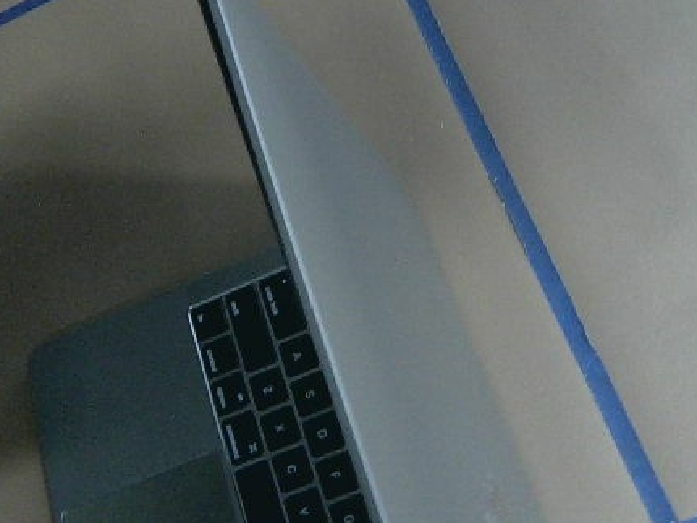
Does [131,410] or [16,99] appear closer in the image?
[131,410]

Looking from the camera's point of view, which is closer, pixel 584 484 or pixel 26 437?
pixel 584 484

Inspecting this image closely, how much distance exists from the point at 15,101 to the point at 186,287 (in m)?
0.169

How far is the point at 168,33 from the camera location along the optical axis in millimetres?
431

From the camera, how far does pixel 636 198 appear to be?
1.118ft

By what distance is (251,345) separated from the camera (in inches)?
14.53

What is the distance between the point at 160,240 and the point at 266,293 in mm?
70

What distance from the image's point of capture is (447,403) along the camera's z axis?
0.229 meters

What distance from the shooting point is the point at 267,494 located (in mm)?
350

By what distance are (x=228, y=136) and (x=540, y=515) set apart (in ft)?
0.794

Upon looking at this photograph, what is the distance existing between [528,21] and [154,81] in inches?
8.22

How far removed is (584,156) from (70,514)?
0.993 ft

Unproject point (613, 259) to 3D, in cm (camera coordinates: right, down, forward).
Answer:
(12.0, -0.1, 33.7)

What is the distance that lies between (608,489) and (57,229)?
0.310 m

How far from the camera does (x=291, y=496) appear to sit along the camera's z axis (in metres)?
0.346

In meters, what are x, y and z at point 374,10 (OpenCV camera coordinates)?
(0.014, -0.135, 0.399)

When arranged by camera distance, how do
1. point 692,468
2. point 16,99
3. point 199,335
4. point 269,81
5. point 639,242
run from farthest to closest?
point 16,99, point 199,335, point 639,242, point 692,468, point 269,81

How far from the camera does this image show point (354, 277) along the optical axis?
0.603 ft

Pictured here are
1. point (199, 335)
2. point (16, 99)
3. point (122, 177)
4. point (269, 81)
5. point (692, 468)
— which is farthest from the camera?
point (16, 99)

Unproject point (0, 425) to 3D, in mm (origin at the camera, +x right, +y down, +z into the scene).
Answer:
(-181, 85, 401)

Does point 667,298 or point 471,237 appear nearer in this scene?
point 667,298

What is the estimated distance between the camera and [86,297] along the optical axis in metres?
0.405

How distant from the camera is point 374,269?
0.209 meters
